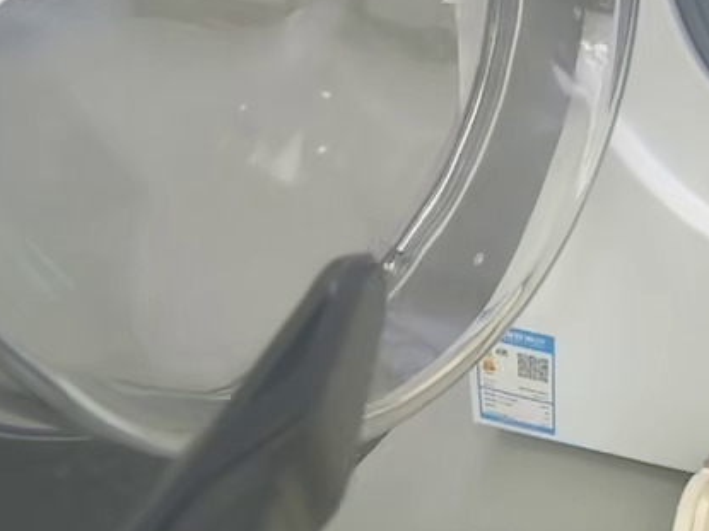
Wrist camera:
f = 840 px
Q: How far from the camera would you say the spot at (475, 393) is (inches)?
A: About 27.7 inches from the camera.
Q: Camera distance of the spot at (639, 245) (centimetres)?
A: Roughly 53.9 centimetres from the viewpoint.
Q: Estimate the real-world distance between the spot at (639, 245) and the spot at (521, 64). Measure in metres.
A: Around 0.223 metres.
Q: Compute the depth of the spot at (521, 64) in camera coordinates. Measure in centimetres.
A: Its depth is about 36.6 centimetres.
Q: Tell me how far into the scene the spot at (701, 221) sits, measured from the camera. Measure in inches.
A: That's 20.1 inches.
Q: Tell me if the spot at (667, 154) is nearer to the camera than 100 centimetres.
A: yes
